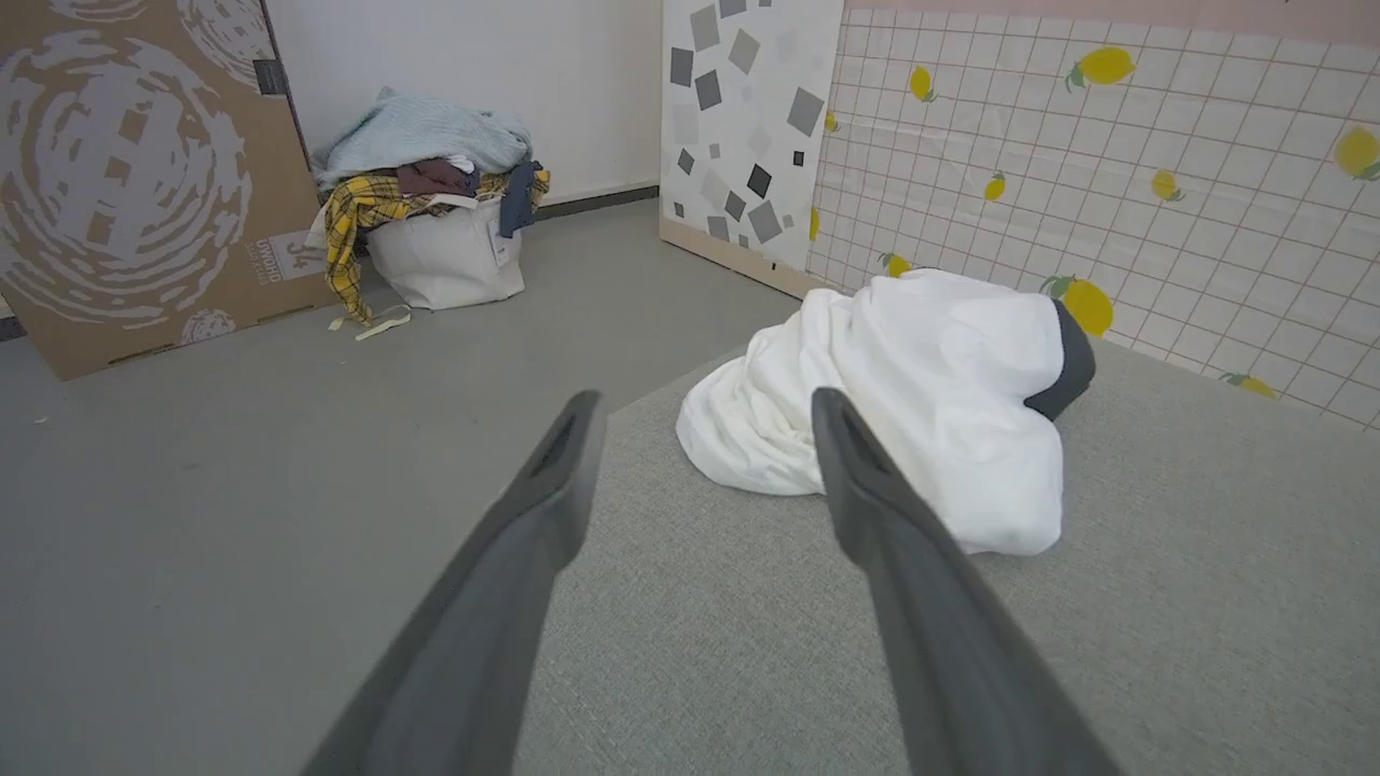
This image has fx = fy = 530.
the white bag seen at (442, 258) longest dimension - 0.332 m
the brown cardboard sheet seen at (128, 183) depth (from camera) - 0.950 m
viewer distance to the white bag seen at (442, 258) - 1.206 m
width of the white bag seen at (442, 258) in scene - 0.222 m
